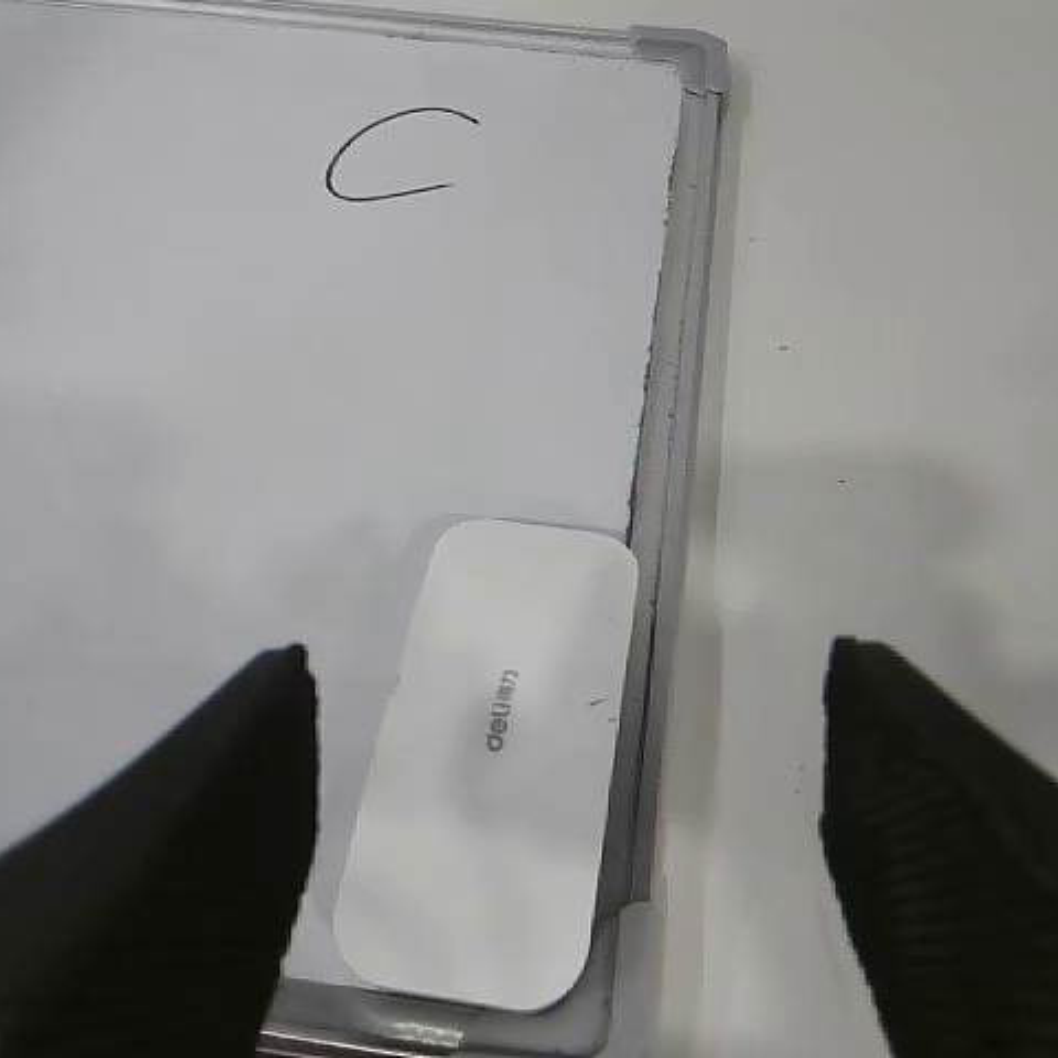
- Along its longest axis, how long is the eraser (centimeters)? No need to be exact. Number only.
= 13
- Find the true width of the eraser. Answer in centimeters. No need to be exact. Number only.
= 6
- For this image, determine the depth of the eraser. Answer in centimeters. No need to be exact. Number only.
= 28
